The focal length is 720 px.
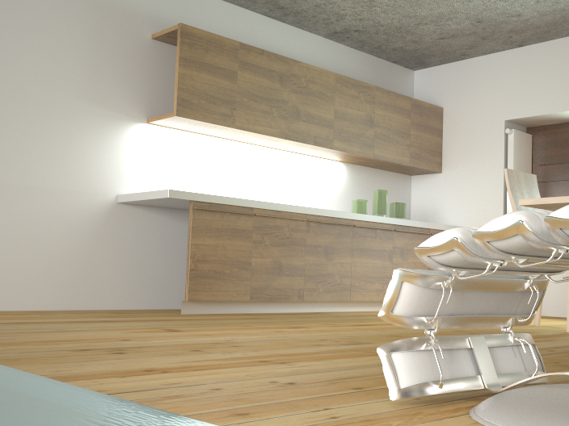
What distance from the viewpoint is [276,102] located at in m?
5.62

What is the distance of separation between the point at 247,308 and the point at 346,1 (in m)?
2.52

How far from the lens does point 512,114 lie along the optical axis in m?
6.49

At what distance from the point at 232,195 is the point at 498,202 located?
8.23 ft

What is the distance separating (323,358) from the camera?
2413 mm

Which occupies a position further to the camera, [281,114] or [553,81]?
[553,81]

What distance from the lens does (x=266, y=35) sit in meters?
6.08

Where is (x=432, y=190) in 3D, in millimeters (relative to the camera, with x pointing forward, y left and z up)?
(7106, -1479, 231)

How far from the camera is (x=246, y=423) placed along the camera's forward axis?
133 centimetres

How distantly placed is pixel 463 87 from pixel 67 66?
3.79m

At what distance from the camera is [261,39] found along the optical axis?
6.04 m

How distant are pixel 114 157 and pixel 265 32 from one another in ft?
5.94

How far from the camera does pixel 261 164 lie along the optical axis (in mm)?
5984

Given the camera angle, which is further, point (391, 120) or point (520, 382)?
point (391, 120)

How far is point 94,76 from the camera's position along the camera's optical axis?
5.02 metres

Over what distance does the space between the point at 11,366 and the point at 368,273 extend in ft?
13.5

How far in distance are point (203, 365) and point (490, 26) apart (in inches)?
189

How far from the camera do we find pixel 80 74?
16.3 ft

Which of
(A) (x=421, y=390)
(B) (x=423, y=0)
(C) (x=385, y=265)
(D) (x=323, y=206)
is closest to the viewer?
(A) (x=421, y=390)

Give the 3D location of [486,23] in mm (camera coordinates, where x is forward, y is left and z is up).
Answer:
(5954, -1703, 1595)

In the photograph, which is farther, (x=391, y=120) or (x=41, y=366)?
(x=391, y=120)

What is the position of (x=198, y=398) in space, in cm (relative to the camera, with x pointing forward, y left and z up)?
(158, 19, -41)

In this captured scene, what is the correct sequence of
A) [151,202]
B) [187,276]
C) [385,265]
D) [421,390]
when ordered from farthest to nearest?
1. [385,265]
2. [151,202]
3. [187,276]
4. [421,390]
